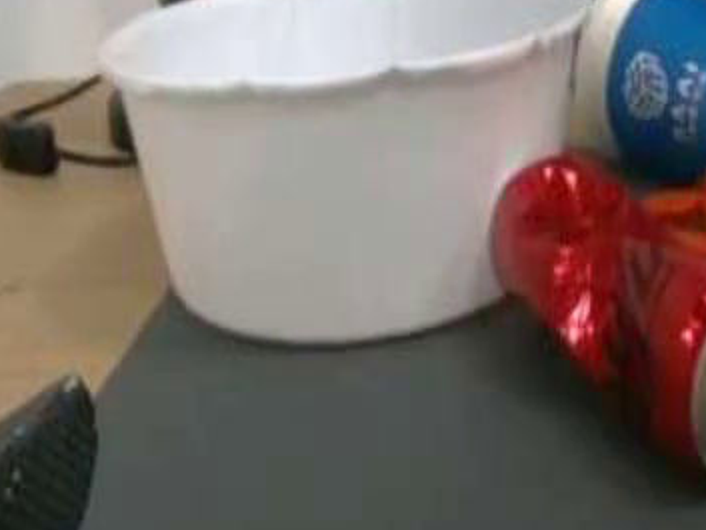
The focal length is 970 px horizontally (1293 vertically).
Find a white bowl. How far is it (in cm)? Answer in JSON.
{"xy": [333, 127], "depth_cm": 36.2}
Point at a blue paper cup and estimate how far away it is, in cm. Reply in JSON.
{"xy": [681, 87], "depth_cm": 49.9}
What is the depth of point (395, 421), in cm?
35.6
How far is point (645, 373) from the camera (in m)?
0.307
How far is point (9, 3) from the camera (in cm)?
88.2
